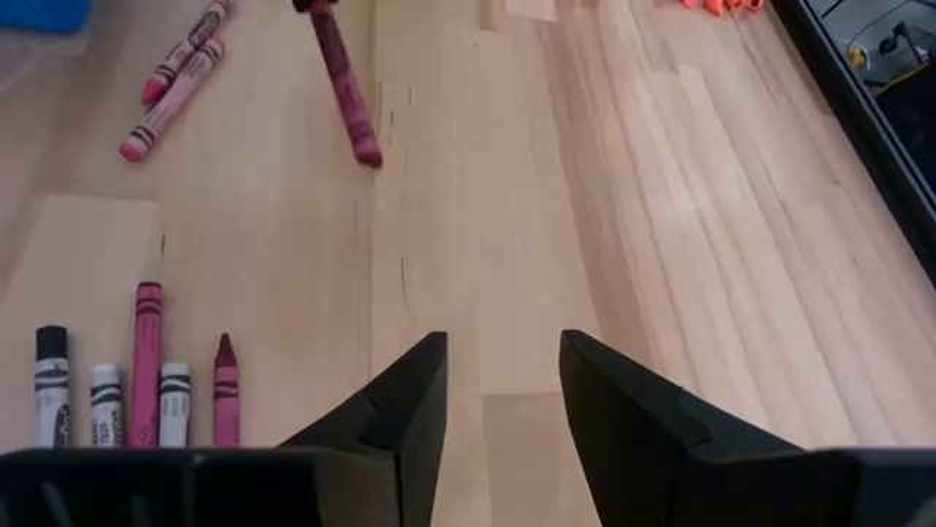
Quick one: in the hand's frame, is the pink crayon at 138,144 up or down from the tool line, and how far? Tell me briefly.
The gripper should go 3.3 centimetres up.

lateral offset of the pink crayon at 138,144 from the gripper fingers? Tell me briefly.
Just about 15.4 centimetres left.

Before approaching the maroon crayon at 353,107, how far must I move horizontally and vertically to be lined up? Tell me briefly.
Move 4.7 centimetres left and 5.0 centimetres up.

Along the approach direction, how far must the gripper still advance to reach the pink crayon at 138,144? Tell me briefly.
11.5 centimetres.

